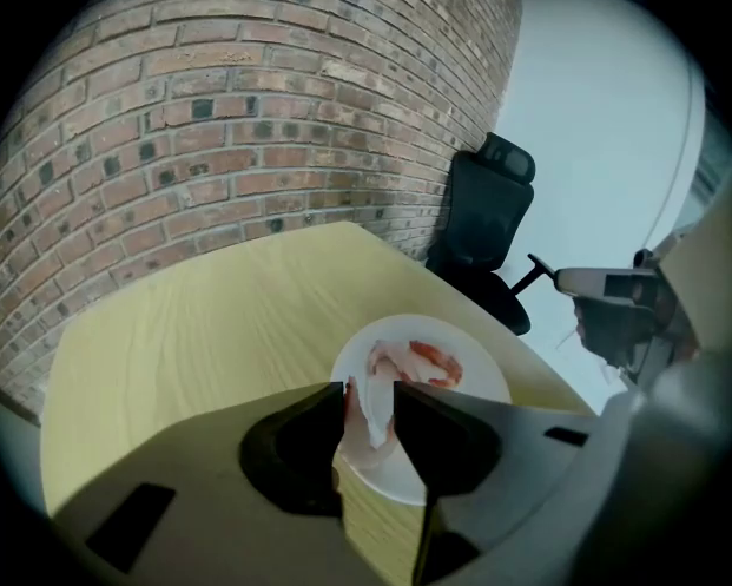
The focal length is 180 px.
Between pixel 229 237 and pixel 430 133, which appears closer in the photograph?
pixel 229 237

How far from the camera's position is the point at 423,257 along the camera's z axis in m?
1.127

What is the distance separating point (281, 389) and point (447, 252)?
612 mm

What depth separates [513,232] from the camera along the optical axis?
32.12 inches

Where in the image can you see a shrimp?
(358, 430)

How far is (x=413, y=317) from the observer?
0.178 meters

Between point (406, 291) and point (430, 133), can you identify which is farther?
point (430, 133)

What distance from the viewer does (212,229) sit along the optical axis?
13.32 inches

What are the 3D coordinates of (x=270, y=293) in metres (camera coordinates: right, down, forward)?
(-0.110, 0.000, 0.190)

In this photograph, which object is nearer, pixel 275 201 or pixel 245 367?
pixel 245 367

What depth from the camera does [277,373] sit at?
128 millimetres

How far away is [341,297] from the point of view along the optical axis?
0.201m

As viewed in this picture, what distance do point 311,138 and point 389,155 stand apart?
0.900ft

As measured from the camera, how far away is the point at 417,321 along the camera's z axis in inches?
6.93

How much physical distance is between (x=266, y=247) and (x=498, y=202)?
3.434ft

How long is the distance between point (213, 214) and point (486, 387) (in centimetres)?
57.1

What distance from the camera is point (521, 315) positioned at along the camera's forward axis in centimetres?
69.9

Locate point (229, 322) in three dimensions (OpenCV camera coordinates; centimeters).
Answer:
(-13.8, 3.0, 15.3)
